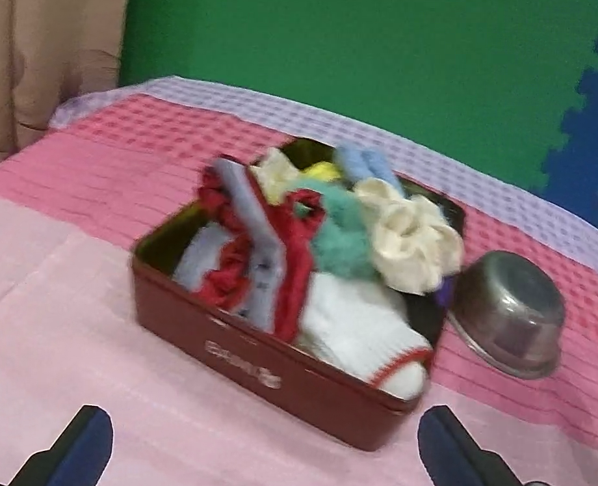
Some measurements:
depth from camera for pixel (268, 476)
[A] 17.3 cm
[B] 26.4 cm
[A] 17.3 cm
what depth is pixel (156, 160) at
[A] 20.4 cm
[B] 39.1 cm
[B] 39.1 cm
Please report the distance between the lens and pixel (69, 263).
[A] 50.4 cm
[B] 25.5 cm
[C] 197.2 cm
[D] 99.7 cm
[B] 25.5 cm
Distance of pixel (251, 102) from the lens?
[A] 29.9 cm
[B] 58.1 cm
[B] 58.1 cm
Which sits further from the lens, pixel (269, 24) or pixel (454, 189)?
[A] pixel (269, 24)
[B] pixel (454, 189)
[A] pixel (269, 24)
